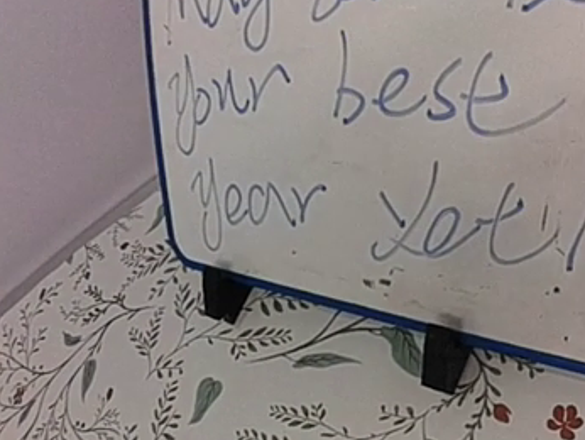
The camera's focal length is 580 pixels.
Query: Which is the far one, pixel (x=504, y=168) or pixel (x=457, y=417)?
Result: Pixel (x=457, y=417)
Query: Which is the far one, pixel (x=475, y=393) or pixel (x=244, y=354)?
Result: Pixel (x=244, y=354)
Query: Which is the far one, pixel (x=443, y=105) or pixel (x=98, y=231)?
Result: Pixel (x=98, y=231)
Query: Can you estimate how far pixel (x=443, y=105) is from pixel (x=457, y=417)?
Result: 14.6 centimeters
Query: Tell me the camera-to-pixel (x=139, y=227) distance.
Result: 45.9 centimeters
